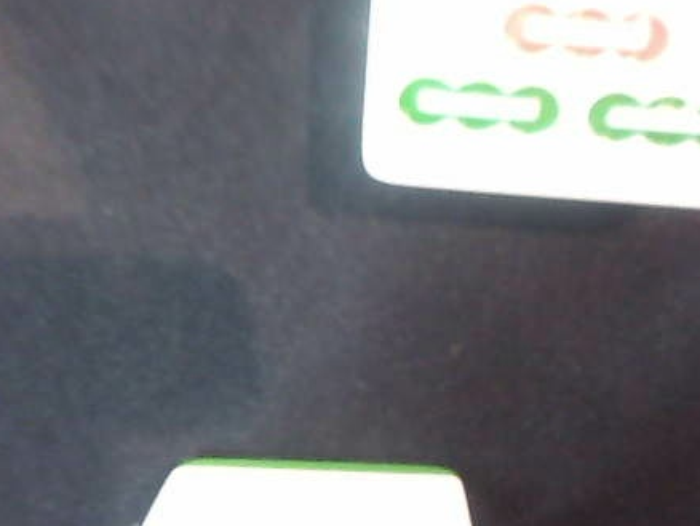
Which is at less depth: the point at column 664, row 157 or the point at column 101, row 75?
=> the point at column 664, row 157
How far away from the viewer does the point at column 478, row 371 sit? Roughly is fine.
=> ~4 inches
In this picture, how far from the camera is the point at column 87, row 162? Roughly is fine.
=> ~4 inches
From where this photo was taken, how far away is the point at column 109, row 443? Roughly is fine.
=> ~4 inches
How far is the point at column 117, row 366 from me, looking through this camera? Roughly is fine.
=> ~4 inches
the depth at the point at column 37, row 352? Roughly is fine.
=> ~4 inches
